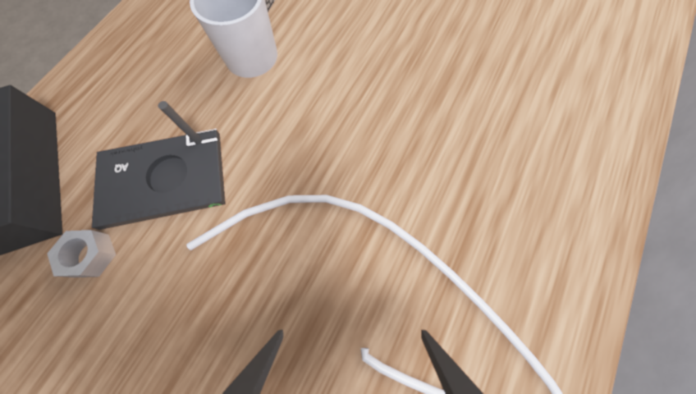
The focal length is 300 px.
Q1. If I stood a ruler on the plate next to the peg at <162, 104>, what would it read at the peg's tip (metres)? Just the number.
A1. 0.05

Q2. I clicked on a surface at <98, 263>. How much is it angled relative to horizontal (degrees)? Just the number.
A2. 90

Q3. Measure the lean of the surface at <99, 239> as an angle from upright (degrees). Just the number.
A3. 0

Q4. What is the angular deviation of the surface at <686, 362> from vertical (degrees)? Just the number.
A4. 0

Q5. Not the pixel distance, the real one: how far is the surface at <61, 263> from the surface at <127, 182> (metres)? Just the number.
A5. 0.07

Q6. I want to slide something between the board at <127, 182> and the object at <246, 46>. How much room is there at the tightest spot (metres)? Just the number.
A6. 0.06

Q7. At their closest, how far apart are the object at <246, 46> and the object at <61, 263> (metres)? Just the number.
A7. 0.17

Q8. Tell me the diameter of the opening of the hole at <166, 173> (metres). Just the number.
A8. 0.03

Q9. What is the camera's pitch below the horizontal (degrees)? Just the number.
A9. 71

